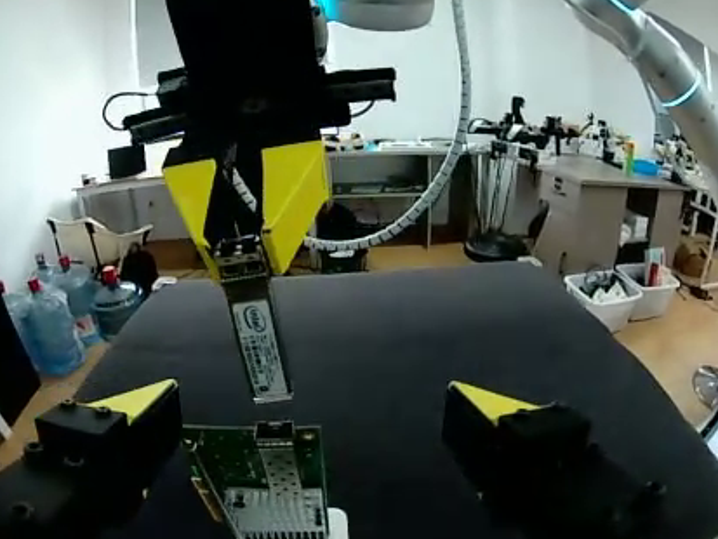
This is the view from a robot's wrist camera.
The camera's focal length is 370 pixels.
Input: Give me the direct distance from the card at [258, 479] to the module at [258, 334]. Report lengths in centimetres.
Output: 9.5
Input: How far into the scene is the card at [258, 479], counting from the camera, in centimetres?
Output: 15.3
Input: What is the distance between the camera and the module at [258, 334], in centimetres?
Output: 10.8
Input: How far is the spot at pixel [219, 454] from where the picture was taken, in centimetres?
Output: 14.3
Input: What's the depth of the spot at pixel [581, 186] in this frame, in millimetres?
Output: 1563
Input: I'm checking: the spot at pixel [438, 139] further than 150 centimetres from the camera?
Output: yes
